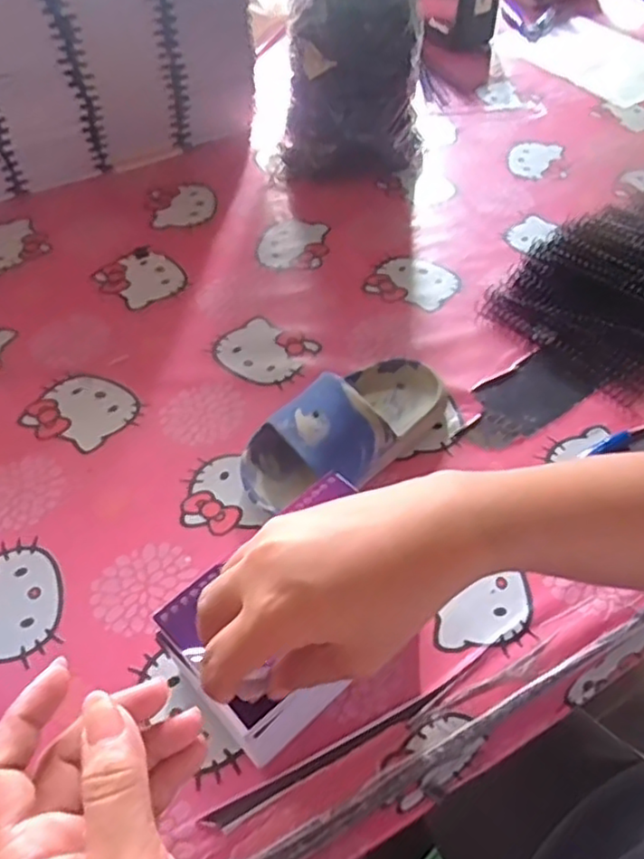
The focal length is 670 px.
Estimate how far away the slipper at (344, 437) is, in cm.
48.8
